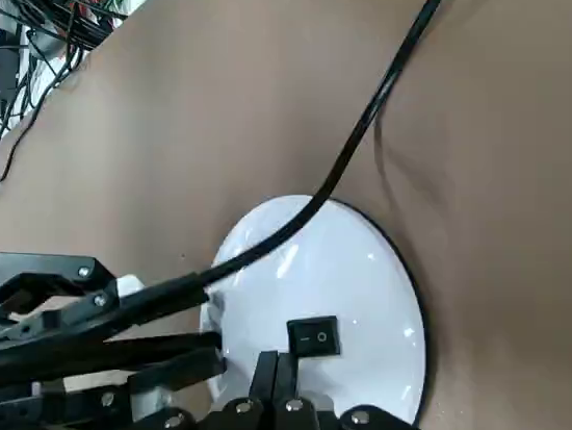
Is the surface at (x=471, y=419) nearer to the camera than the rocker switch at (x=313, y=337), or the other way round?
The surface at (x=471, y=419)
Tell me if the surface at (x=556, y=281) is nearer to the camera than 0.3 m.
Yep
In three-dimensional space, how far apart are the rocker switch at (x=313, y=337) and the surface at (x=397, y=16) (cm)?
15 cm
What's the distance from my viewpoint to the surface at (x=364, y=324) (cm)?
16 cm
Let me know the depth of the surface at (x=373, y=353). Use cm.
16 cm
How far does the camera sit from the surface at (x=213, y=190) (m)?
0.26 m
